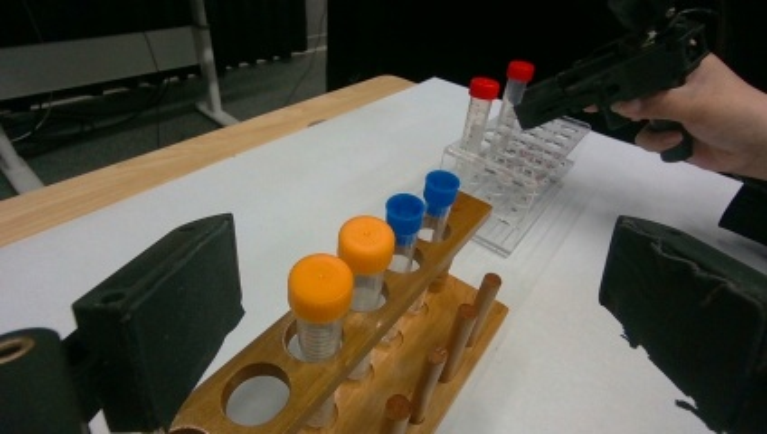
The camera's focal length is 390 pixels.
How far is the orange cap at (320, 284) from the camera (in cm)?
12.6
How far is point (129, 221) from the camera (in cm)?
31.9
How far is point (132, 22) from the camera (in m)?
1.766
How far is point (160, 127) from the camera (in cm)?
169.3
